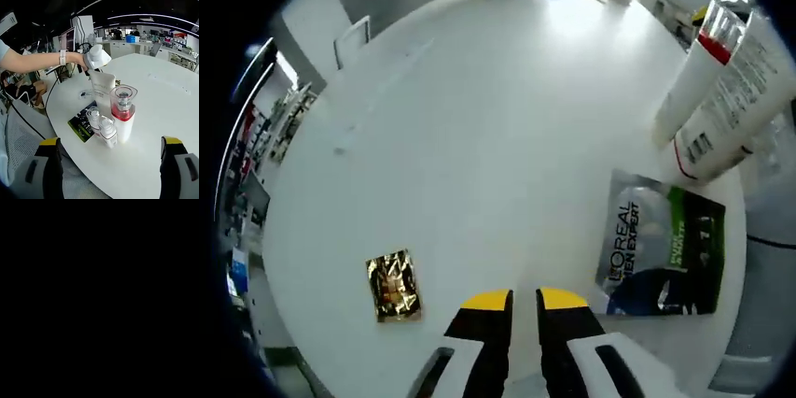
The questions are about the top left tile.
Operator: How far is the white tube at [103, 89] from where the picture was taken? (in centimetres) Just the number.
Robot: 15.7
Operator: How far off is the round white table at [178, 95] from whoever took this picture? (in centimetres) Just the number.
Robot: 30.2
Operator: Along the viewing direction, how far away is the point at [118, 99]? (in centimetres) Just the number.
Robot: 13.2
Operator: distance from camera to the point at [49, 106]? (in centimetres) Just the number.
Robot: 40.2
